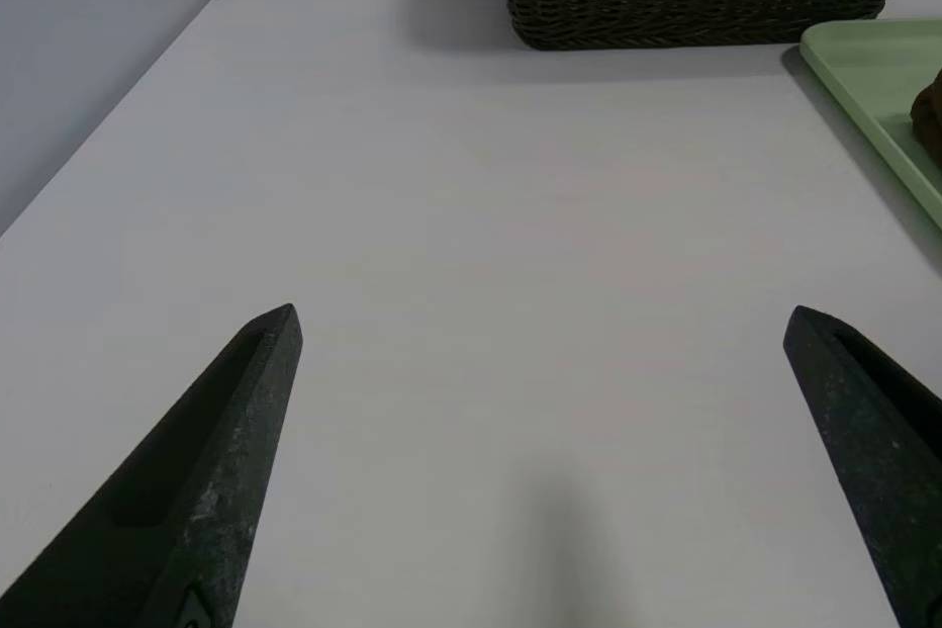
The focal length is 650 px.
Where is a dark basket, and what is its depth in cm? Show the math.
Pixel: (574, 13)
Opposite edges: (511, 14), (875, 14)
Size in pixels = 875 - 511 = 364 px
Actual size ≈ 23.2 cm
Distance = focal length × actual size / size in pixels = 650 × 23.2 / 364 = 41.4 cm
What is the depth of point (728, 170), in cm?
32.4
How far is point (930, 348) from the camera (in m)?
0.237
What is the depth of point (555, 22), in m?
0.416
